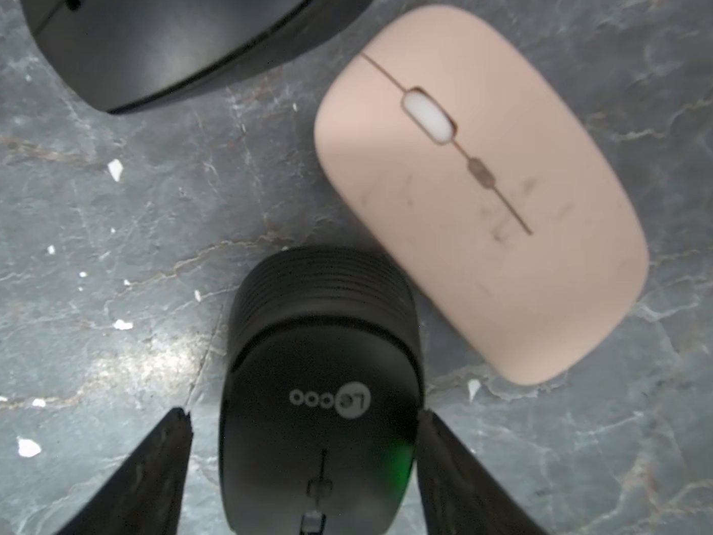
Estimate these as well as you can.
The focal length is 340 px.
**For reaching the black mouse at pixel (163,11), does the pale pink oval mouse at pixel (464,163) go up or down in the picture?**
up

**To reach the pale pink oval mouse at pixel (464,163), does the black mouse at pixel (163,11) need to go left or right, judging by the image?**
right

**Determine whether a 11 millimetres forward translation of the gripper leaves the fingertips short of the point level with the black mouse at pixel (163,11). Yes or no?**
yes

